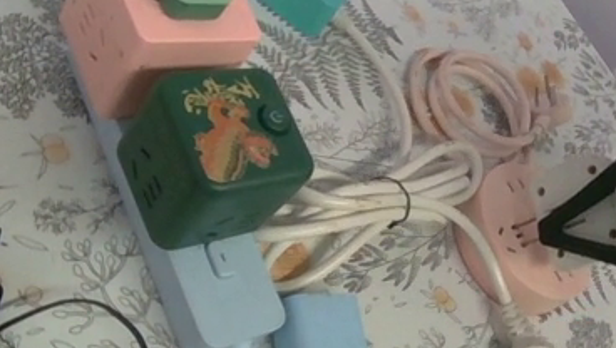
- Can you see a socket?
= Yes
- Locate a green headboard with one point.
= No green headboard in this image
